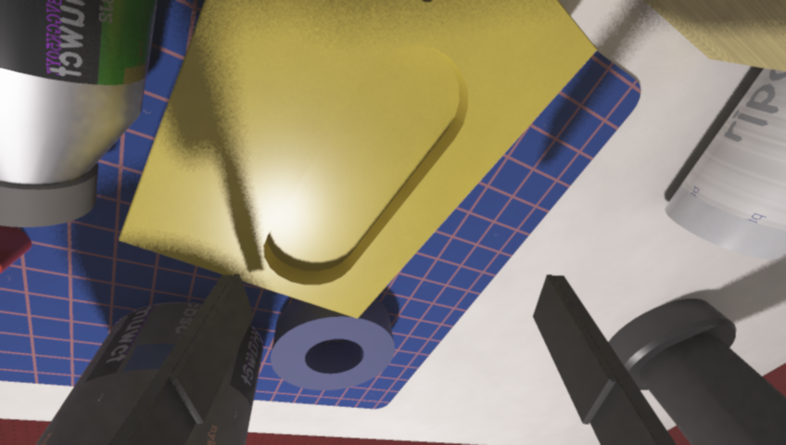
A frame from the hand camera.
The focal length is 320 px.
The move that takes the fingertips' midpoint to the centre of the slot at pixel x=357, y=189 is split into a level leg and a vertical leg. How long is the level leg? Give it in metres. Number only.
0.03
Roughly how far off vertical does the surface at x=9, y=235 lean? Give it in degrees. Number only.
0
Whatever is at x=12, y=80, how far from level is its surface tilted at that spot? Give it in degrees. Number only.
23
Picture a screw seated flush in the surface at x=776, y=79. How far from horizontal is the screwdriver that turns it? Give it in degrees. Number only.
17
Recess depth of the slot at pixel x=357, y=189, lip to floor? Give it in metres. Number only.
0.01
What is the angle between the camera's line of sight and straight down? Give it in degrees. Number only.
36
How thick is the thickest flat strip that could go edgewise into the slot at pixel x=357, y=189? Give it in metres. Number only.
0.04
